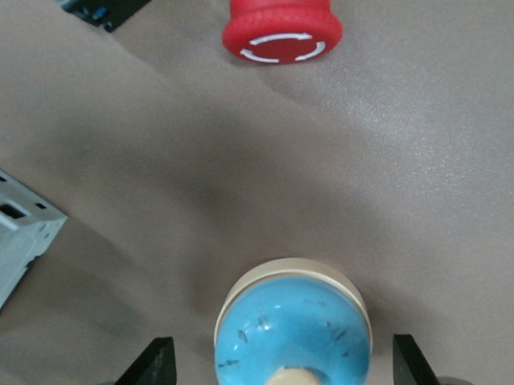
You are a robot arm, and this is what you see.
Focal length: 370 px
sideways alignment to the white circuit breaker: left: 9 centimeters
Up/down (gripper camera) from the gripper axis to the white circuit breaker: up
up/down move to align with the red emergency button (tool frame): up: 12 centimeters
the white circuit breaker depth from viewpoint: 13 centimeters
